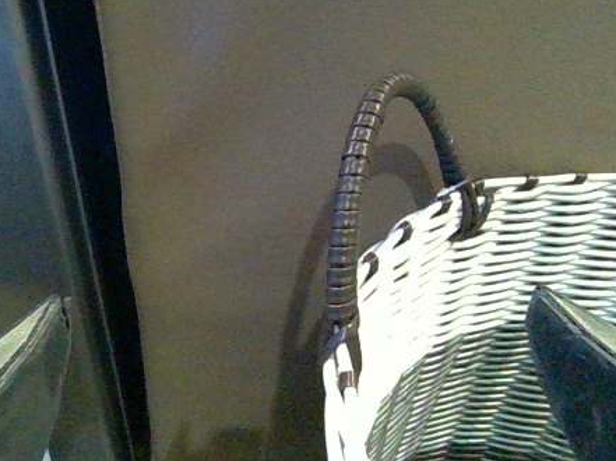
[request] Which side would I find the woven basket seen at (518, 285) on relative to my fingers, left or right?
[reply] right
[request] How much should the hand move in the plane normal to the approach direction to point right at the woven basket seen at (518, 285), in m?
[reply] right 0.166 / down 0.161
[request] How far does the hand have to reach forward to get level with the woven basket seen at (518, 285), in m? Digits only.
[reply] 0.191
